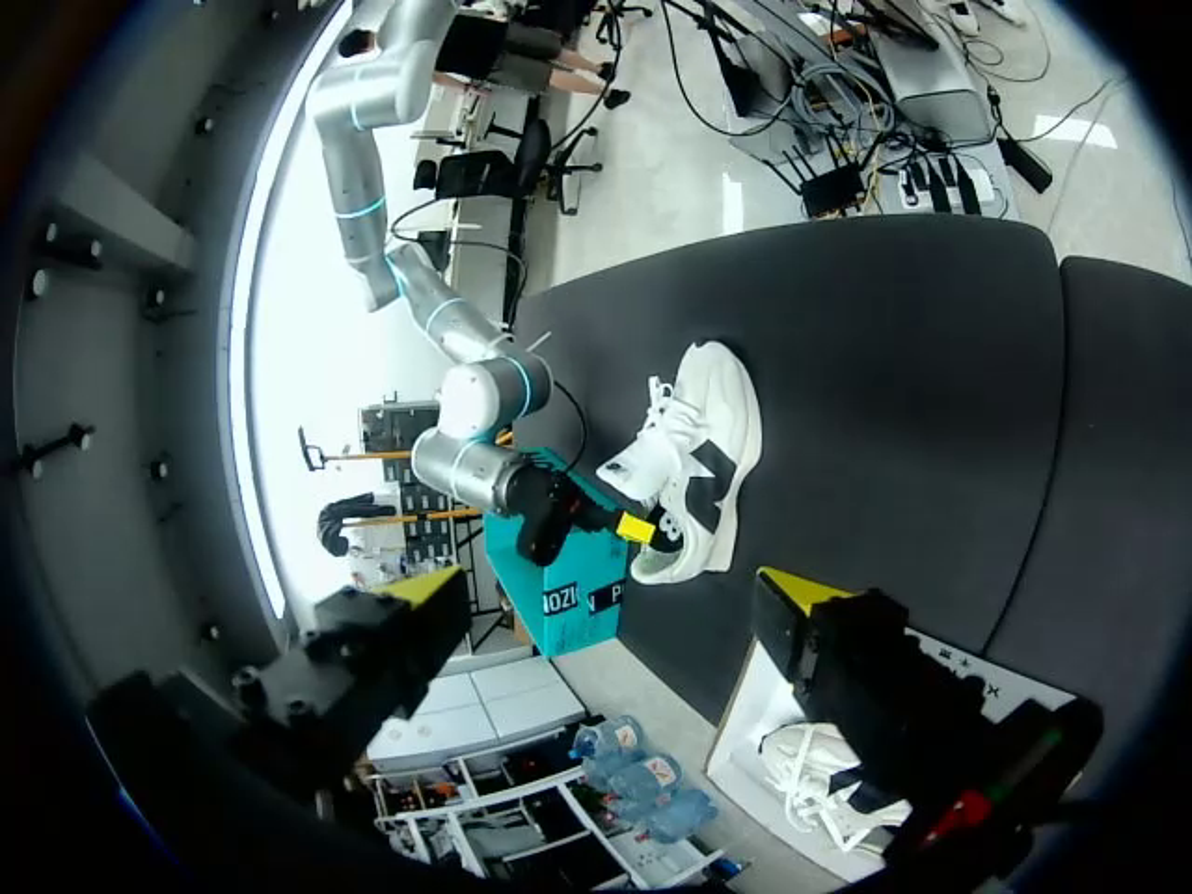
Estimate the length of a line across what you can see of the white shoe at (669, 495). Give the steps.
Actual size ≈ 28.5 cm
Edges: (646, 583), (711, 342)
Apparent size = √((711 - 646)² + (583 - 342)²) = 250 px
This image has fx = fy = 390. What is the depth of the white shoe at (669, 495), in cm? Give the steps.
Distance from the camera = focal length × actual size / apparent size = 390 × 28.5 / 250 = 44.5 cm
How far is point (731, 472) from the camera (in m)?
0.42
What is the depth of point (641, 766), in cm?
173.3
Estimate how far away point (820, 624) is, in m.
0.06
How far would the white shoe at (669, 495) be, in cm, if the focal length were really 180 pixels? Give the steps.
Distance from the camera = focal length × actual size / apparent size = 180 × 28.5 / 250 = 20.5 cm
